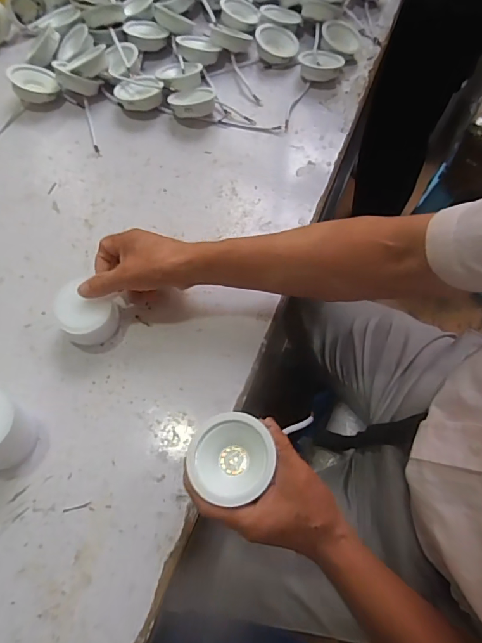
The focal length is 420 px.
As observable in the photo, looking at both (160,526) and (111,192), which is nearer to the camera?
(160,526)

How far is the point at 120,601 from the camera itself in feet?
1.259

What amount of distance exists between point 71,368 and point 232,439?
0.694 feet

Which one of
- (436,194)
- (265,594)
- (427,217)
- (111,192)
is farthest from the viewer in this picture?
(436,194)

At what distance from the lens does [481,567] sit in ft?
0.995

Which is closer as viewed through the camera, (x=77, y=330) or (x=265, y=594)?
(x=77, y=330)

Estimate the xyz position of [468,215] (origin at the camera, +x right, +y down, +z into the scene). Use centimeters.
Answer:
(17.7, -8.2, 32.0)

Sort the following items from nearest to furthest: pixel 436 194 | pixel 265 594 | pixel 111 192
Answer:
pixel 265 594 → pixel 111 192 → pixel 436 194

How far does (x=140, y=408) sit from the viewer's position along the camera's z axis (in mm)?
452

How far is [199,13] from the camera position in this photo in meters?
0.739

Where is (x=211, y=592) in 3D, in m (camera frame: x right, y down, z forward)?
(-0.033, 0.301, 0.483)

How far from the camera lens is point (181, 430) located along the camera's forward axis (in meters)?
0.441

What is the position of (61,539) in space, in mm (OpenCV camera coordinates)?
(-165, 201, 404)

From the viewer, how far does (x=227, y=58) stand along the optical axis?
2.194 feet

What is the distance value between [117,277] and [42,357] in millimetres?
136

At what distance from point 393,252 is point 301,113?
35.4cm

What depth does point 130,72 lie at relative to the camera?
619mm

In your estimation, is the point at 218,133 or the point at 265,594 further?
the point at 218,133

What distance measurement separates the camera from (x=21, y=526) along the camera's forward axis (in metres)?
0.409

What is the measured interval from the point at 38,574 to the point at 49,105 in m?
0.613

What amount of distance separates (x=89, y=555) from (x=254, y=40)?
73.6cm

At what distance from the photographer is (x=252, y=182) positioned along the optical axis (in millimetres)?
576

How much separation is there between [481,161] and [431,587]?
0.999 metres
